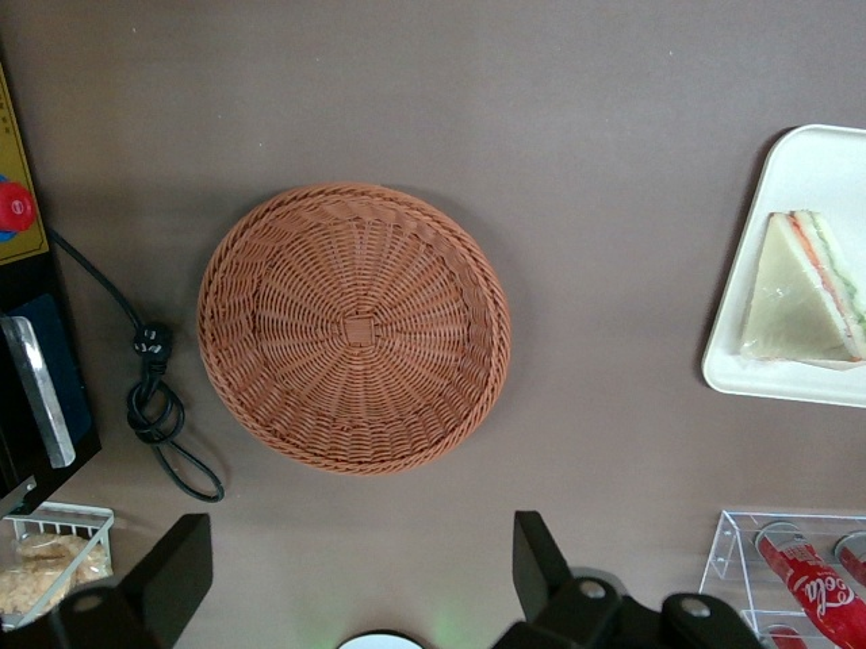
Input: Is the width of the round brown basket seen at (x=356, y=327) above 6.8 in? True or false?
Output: true
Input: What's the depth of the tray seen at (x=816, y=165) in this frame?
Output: 18.7 in
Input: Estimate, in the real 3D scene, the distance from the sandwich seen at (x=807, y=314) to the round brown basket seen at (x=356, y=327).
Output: 16.2 in
